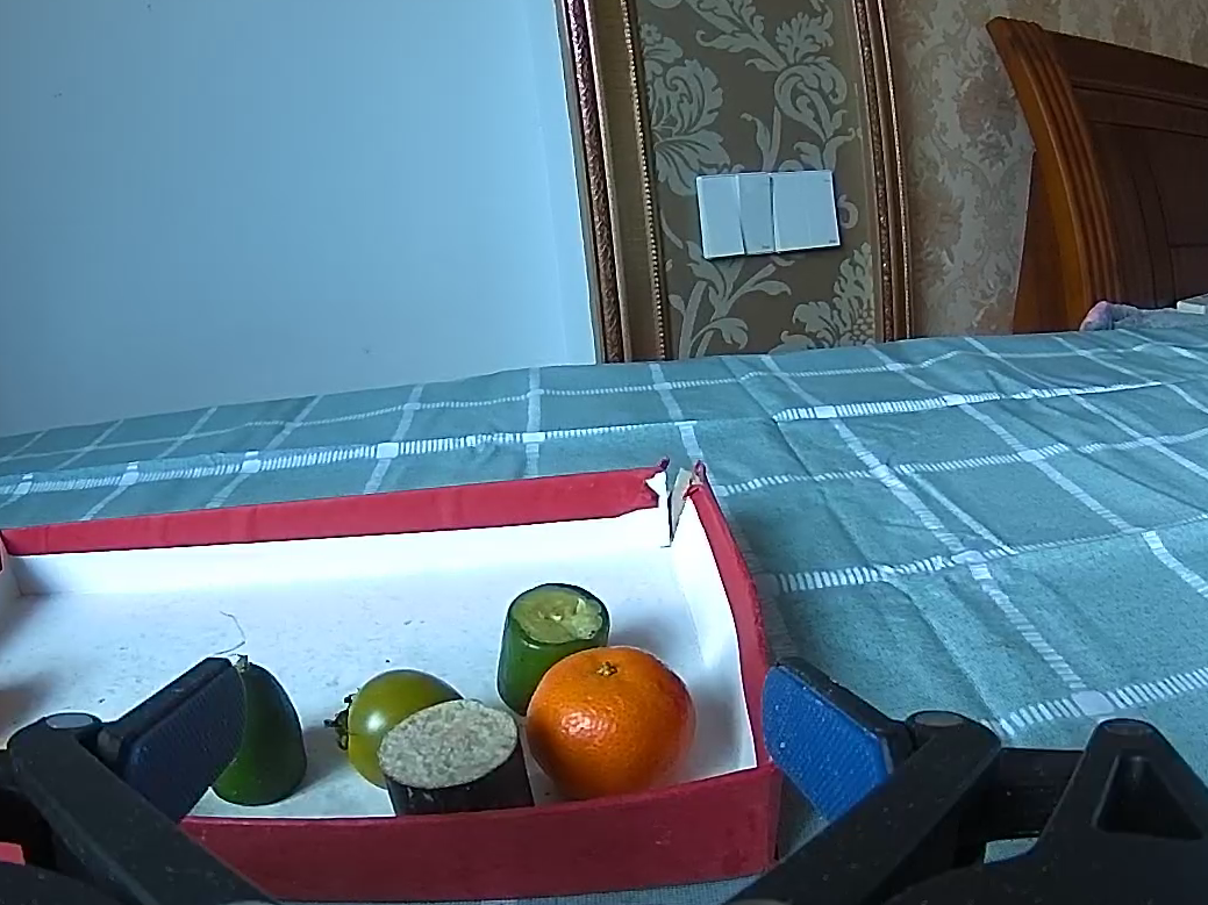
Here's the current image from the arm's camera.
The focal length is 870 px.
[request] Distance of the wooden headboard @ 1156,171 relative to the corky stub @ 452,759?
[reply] 132.6 centimeters.
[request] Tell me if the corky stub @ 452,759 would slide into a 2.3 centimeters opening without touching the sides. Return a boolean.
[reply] False
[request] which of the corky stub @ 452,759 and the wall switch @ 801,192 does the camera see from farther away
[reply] The wall switch.
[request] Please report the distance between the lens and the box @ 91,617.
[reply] 34.2 centimeters.
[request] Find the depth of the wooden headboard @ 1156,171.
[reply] 95.5 centimeters.
